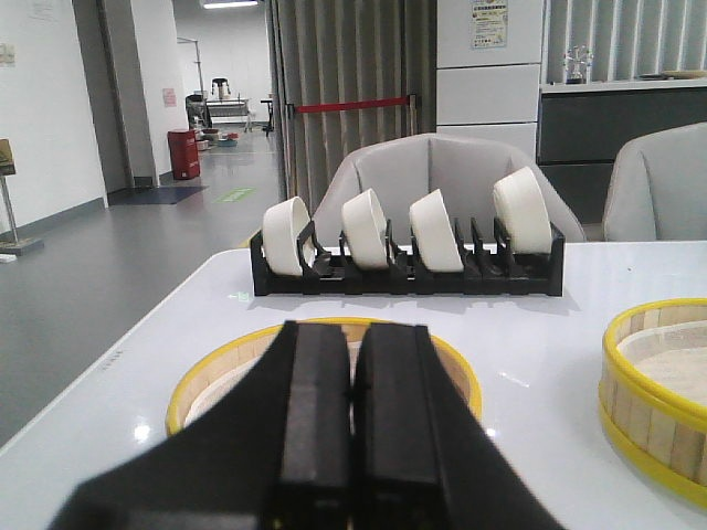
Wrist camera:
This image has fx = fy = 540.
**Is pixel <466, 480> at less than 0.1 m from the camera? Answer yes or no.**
yes

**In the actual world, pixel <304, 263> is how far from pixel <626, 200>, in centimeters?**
I'd say 62.3 cm.

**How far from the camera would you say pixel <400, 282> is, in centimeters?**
Its depth is about 70.7 cm.

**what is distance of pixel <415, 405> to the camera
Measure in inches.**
Roughly 3.4 in.

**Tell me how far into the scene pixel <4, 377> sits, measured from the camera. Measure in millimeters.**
Close to 2119 mm.

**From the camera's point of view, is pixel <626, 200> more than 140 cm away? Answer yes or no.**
no

